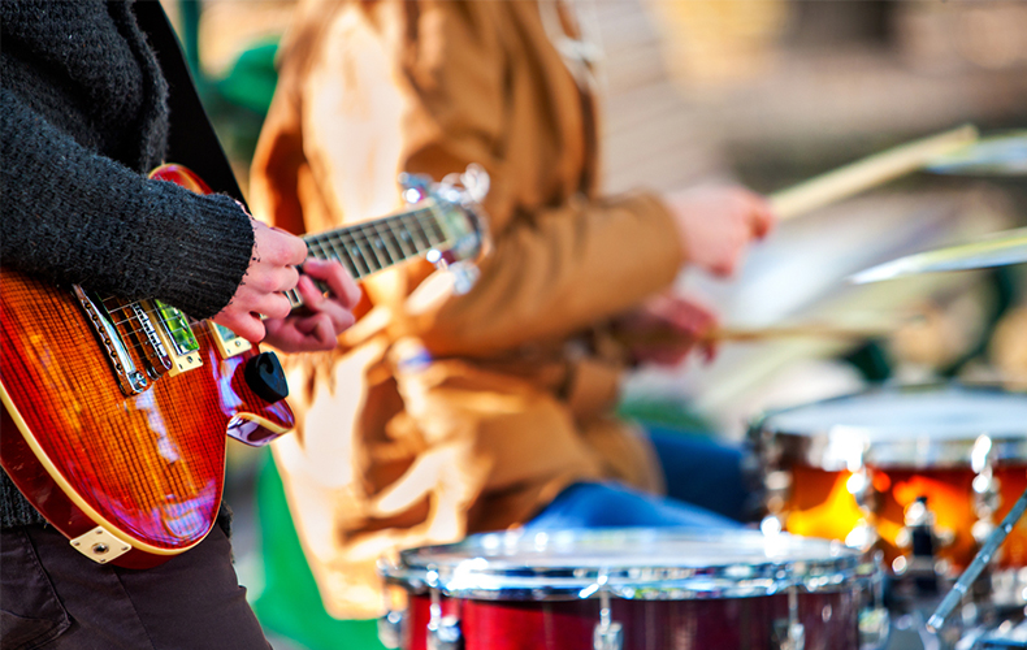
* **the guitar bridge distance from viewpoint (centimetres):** 125
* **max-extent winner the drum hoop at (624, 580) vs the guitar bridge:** drum hoop
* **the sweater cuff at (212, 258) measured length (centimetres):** 10
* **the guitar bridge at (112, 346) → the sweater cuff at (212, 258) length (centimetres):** 10
